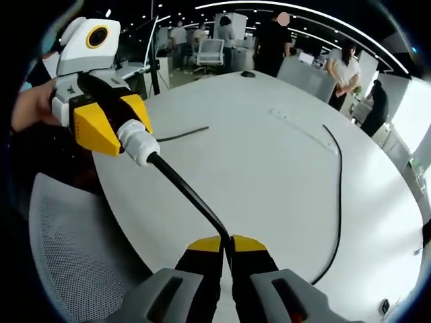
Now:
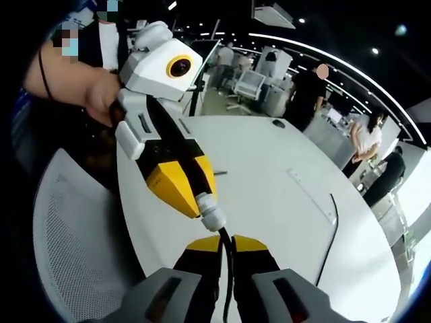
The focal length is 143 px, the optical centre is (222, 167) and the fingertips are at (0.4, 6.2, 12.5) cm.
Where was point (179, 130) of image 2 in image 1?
[107, 84]
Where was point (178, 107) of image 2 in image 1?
[111, 71]
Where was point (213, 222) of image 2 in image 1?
[135, 147]
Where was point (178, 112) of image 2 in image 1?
[110, 74]
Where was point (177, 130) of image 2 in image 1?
[105, 84]
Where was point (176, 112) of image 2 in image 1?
[108, 75]
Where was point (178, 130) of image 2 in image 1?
[107, 84]
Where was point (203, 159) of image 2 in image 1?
[131, 97]
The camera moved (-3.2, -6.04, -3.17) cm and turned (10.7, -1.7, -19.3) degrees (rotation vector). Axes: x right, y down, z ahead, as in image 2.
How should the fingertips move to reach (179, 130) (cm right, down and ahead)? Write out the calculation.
Same point in image 1: (107, 84)
Lens distortion: too large to triangulate
Depth ≈ 13.4 cm
Right of the camera ≈ -4.2 cm
Down from the camera ≈ -3.6 cm
From the fingertips = (right, down, depth) - fingertips = (-4.2, -3.6, 13.4) - (0.4, 6.2, 12.5) = (-4.6, -9.8, 0.9) cm
Between the fingers? no
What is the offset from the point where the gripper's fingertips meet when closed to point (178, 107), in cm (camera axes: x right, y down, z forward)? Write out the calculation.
Same point in image 1: (111, 71)
Lens distortion: too large to triangulate
Depth ≈ 15.8 cm
Right of the camera ≈ -5.4 cm
Down from the camera ≈ -7.4 cm
From the fingertips = (right, down, depth) - fingertips = (-5.4, -7.4, 15.8) - (0.4, 6.2, 12.5) = (-5.8, -13.6, 3.3) cm
Between the fingers? no
